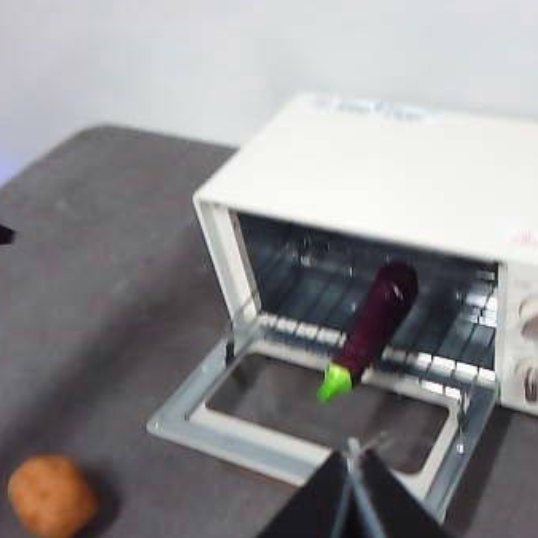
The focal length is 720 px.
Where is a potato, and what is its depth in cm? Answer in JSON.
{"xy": [53, 499], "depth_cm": 61.4}
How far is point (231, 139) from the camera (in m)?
1.117
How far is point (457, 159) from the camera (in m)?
0.656
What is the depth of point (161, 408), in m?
0.747
